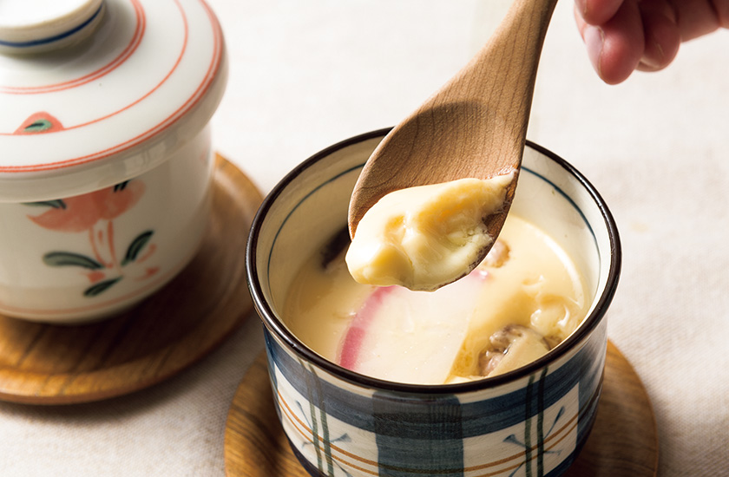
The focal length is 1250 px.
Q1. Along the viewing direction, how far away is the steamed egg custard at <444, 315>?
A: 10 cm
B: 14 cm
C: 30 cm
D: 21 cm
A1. C

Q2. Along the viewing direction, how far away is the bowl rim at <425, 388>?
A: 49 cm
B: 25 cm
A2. B

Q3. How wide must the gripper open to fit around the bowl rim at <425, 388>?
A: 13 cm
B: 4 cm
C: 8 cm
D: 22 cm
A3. C

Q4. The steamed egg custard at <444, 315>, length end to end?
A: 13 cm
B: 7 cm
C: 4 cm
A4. B

